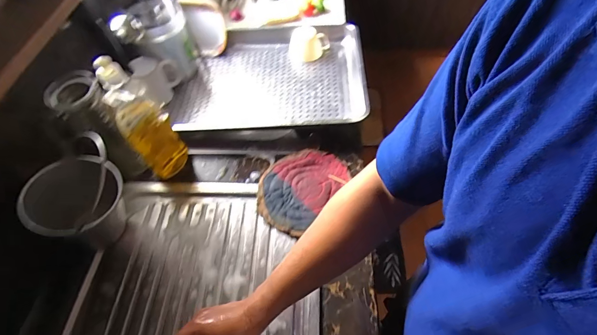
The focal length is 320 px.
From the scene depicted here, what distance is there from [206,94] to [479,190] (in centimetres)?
72.9

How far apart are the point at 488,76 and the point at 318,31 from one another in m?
0.721

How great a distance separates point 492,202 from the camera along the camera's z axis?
0.705 feet

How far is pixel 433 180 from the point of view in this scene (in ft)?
1.171

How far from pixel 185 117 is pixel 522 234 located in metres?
0.737

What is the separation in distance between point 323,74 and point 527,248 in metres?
0.707

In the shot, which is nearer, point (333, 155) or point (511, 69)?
point (511, 69)

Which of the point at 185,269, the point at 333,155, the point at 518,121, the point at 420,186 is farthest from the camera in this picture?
the point at 333,155

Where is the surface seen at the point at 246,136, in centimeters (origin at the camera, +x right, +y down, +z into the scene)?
(-11.6, -7.0, 71.6)

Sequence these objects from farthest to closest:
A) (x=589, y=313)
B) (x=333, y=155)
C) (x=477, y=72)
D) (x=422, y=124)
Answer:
(x=333, y=155) > (x=422, y=124) > (x=477, y=72) > (x=589, y=313)

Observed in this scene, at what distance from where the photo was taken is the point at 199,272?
22.31 inches

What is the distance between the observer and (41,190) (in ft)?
1.742

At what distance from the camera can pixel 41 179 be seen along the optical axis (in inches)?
20.68

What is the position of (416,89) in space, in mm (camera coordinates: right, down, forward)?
(757, -496, 2038)

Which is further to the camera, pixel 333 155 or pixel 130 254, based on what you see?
pixel 333 155

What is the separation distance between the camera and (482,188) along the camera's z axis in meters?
0.223

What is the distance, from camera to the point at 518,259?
0.662 feet

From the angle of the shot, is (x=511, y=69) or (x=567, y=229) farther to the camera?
(x=511, y=69)

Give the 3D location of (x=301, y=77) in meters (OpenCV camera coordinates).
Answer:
(0.008, -0.235, 0.834)

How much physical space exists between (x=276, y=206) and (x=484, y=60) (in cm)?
46.3

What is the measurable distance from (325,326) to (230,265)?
19.4 centimetres

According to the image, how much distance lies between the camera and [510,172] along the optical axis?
0.202 metres

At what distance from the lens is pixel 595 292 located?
0.154 metres
